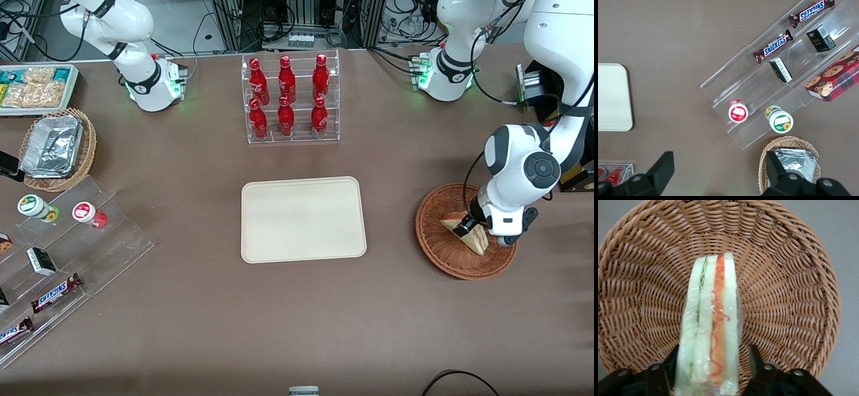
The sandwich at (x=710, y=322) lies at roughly 13.6 cm from the camera.
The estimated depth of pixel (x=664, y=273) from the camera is 21.5 cm.
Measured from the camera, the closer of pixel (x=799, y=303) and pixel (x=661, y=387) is pixel (x=661, y=387).
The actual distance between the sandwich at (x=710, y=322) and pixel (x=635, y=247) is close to 13.4 cm.
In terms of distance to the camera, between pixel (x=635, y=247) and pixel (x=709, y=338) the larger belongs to pixel (x=635, y=247).
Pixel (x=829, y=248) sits 22.2 cm from the camera.
